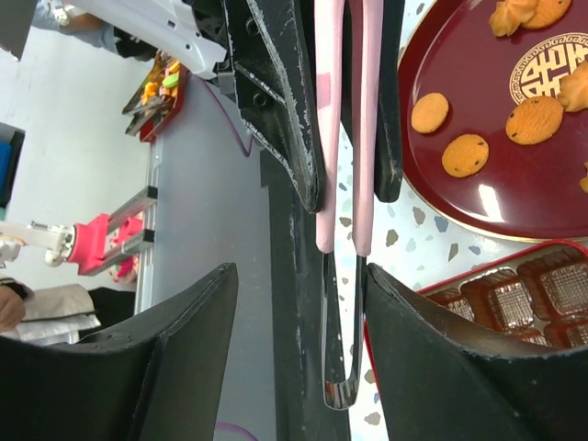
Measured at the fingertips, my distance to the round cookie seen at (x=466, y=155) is 0.262 metres.
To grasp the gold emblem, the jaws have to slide right.
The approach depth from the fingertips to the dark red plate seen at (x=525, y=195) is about 0.133 metres.
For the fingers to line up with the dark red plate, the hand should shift 0.192 metres to the right.
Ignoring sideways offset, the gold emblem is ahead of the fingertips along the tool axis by 0.227 metres.
